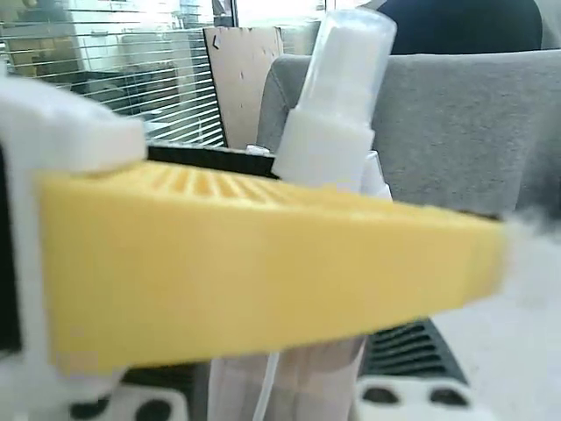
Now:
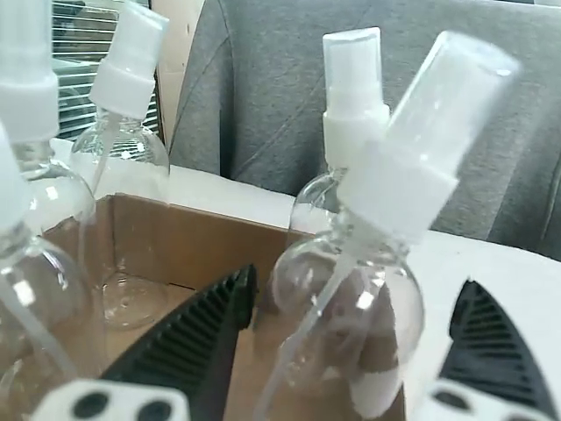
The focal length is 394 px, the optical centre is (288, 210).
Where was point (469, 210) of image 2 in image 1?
[488, 214]
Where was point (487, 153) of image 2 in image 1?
[494, 169]
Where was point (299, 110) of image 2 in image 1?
hidden
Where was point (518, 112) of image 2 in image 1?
[513, 136]
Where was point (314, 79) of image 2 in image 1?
hidden
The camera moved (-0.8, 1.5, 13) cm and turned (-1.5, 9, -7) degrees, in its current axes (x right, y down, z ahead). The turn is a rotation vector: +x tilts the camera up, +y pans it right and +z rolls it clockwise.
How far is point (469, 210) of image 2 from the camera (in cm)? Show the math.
Match in image 1: (488, 214)
Lens distortion: small
Without the rotation = (488, 214) rotated by (1.5, -9, 7) degrees = (414, 223)
Parallax in x = 414 − 469 = -55 px
Pixels from centre = 414 − 288 = 126 px
Depth = (focal length × move right − pixels from centre × move ahead) / parallax = (394 × (-0.8) − 126 × 13) / (-55) = (-315.2 − 1638) / (-55) = -1953.2 / (-55) = 35.5 cm
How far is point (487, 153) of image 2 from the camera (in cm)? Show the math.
Match in image 1: (494, 169)
Lens distortion: small
Without the rotation = (494, 169) rotated by (1.5, -9, 7) degrees = (425, 182)
Parallax in x = 425 − 487 = -62 px
Pixels from centre = 425 − 288 = 137 px
Depth = (focal length × move right − pixels from centre × move ahead) / parallax = (394 × (-0.8) − 137 × 13) / (-62) = (-315.2 − 1781) / (-62) = -2096.2 / (-62) = 33.8 cm
